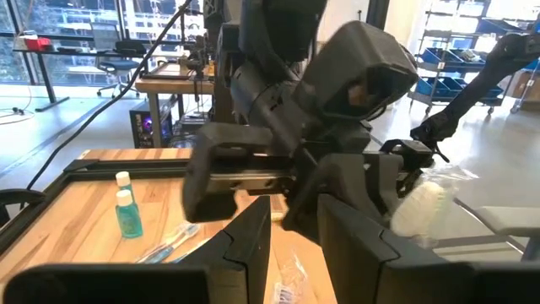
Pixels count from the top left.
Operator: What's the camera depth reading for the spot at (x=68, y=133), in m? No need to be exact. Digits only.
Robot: 3.1
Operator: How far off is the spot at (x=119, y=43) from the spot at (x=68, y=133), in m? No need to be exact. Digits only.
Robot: 1.4
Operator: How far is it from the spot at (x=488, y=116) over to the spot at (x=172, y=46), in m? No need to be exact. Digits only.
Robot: 5.2
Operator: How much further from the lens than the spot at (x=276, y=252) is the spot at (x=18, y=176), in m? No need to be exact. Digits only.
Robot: 1.7
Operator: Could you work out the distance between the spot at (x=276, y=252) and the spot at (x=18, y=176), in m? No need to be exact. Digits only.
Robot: 2.7
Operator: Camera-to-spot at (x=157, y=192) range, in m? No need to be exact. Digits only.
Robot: 0.6
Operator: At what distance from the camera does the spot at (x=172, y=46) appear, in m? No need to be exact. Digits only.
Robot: 3.5
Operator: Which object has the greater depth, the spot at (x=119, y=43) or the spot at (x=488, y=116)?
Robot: spot at (x=488, y=116)
